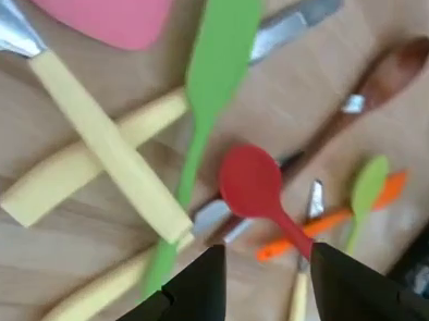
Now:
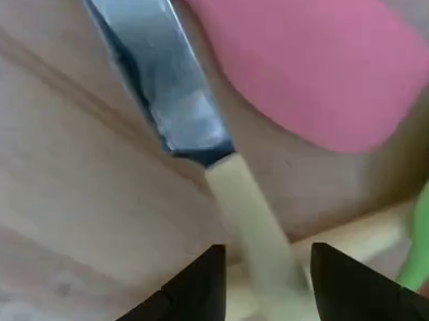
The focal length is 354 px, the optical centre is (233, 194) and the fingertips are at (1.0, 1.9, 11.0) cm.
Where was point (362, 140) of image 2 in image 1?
[139, 38]
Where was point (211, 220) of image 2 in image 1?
[42, 107]
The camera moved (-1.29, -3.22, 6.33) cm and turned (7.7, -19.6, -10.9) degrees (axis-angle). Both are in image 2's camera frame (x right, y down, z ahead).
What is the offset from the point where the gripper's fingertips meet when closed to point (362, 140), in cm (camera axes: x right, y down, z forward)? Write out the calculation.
Same point in image 1: (139, 38)
Lens distortion: small
Without the rotation = (139, 38) rotated by (-7.7, 19.6, 10.9) degrees = (288, 92)
Shift in x = 288 − 362 = -74 px
Pixels from centre = 288 − 233 = 55 px
Depth = (focal length × move right − pixels from centre × move ahead) / shift = (354 × (-1.29) − 55 × 6.33) / (-74) = (-456.66 − 348.15) / (-74) = -804.81 / (-74) = 10.9 cm
Right of the camera = (x − centre x) × depth / focal length = (362 − 233) × 10.9 / 354 = 4.0 cm
Down from the camera = (y − centre y) × depth / focal length = (140 − 194) × 10.9 / 354 = -1.7 cm
Offset = (right, down, depth) − fingertips = (4.0, -1.7, 10.9) − (1.0, 1.9, 11.0) = (3.0, -3.6, -0.1) cm
Would the fingertips close on that exact spot? no
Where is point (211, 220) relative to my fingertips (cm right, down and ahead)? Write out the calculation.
Same point in image 1: (42, 107)
Lens distortion: small
Without the rotation = (42, 107) rotated by (-7.7, 19.6, 10.9) degrees = (193, 143)
Shift in y = 143 − 220 = -77 px
Pixels from centre = 143 − 194 = -51 px
Depth = (focal length × move down − pixels from centre × move ahead) / shift = (354 × (-3.22) − (-51) × 6.33) / (-77) = (-1139.88 − (-322.83)) / (-77) = -817.05 / (-77) = 10.6 cm
Right of the camera = (x − centre x) × depth / focal length = (211 − 233) × 10.6 / 354 = -0.7 cm
Down from the camera = (y − centre y) × depth / focal length = (220 − 194) × 10.6 / 354 = 0.8 cm
Offset = (right, down, depth) − fingertips = (-0.7, 0.8, 10.6) − (1.0, 1.9, 11.0) = (-1.7, -1.1, -0.4) cm
Would the fingertips close on that exact spot? maybe
